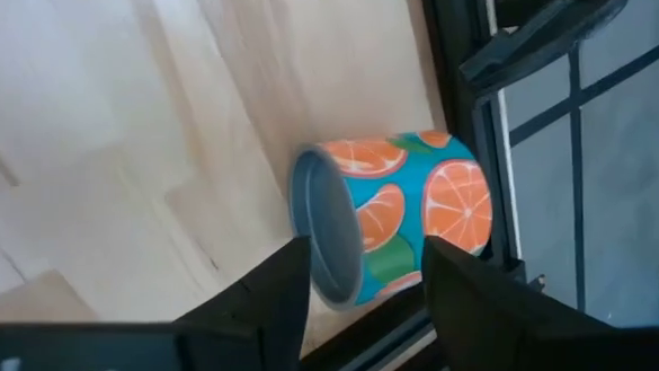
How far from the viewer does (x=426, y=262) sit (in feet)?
0.330

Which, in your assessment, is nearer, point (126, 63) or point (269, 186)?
point (126, 63)

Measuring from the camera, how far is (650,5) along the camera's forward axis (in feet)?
5.449

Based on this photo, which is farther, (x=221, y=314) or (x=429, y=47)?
(x=429, y=47)

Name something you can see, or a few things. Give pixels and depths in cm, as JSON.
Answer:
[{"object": "orange-patterned can", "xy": [402, 211], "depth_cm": 10.8}, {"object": "black rail", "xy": [477, 53], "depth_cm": 15.7}]

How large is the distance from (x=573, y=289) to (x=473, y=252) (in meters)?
2.456

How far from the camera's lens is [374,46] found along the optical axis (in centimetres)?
15.8

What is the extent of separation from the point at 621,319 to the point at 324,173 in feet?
10.687

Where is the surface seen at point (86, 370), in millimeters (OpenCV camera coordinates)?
(-23, 17, 34)

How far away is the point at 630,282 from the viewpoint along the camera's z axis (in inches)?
94.04

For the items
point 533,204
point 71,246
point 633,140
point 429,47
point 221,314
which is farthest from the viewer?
point 633,140

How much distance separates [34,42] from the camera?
0.110m

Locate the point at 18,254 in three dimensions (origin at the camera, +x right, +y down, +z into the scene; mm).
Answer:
(-104, 23, 122)

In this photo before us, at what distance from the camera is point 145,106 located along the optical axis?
0.127 meters

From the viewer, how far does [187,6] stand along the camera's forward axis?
12.4 centimetres

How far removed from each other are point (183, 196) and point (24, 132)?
0.052 m

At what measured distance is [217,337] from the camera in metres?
0.042

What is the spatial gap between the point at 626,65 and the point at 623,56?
6.2 centimetres
